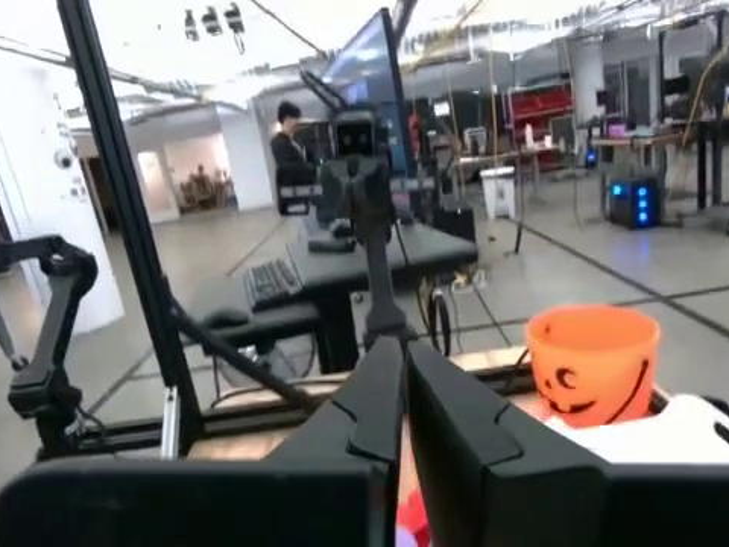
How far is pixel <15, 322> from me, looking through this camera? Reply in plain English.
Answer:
13.6 feet.
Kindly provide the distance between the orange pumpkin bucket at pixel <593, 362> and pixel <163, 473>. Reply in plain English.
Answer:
I'd say 2.3 feet.
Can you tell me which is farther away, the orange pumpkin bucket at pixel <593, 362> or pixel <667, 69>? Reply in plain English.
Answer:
The farther one is pixel <667, 69>.
